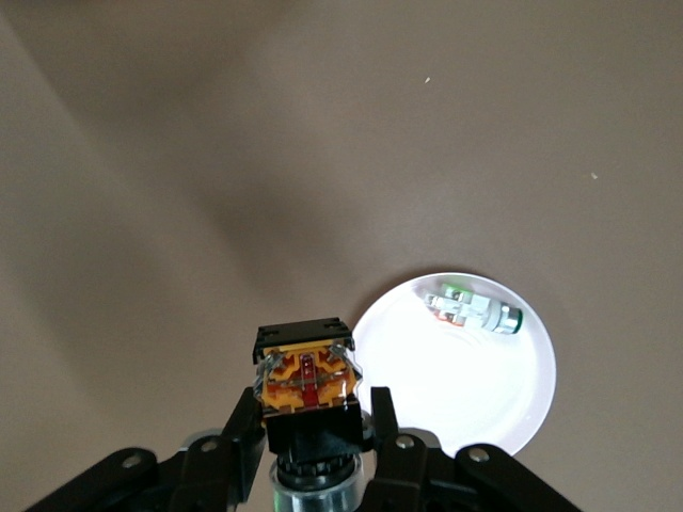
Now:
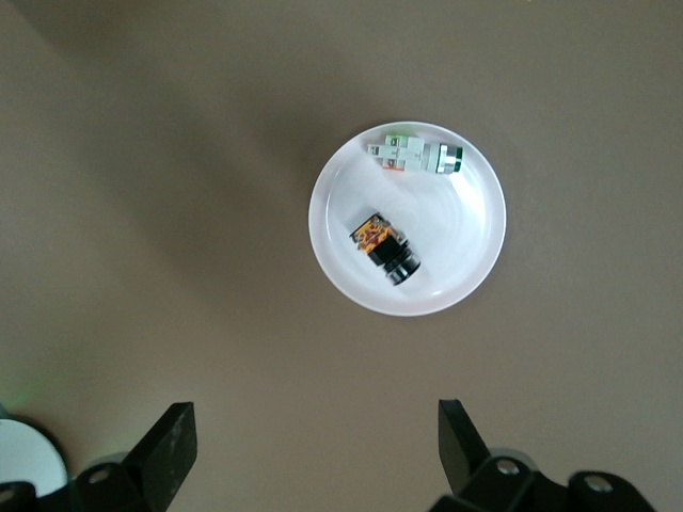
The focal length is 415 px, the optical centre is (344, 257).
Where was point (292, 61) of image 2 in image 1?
[349, 189]
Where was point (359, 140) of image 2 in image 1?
[413, 285]
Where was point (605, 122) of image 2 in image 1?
[652, 299]
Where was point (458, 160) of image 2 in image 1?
[519, 324]
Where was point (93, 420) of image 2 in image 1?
out of view
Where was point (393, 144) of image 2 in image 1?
[455, 298]
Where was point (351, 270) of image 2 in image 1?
hidden
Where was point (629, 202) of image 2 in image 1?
[669, 378]
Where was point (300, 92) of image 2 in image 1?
[352, 222]
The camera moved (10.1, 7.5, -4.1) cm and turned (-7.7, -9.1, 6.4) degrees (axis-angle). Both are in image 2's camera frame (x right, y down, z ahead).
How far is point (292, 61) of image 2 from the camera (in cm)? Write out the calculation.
In image 1: (349, 189)
Lens distortion: small
Without the rotation = (349, 189) rotated by (7.7, 9.1, -6.4) degrees = (406, 125)
Disparity in x = 406 - 292 = 114 px
Pixels from centre = 406 - 344 = 62 px
Depth = (focal length · move right - pixels from centre · move ahead) / disparity = (415 · 10.1 - 62 · (-4.1)) / 114 = (4191.5 - (-254.2)) / 114 = 4445.7 / 114 = 39.0 cm
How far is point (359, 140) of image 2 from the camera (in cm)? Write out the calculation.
In image 1: (413, 285)
Lens distortion: small
Without the rotation = (413, 285) rotated by (7.7, 9.1, -6.4) degrees = (483, 217)
Disparity in x = 483 - 359 = 124 px
Pixels from centre = 483 - 344 = 139 px
Depth = (focal length · move right - pixels from centre · move ahead) / disparity = (415 · 10.1 - 139 · (-4.1)) / 124 = (4191.5 - (-569.9)) / 124 = 4761.4 / 124 = 38.4 cm
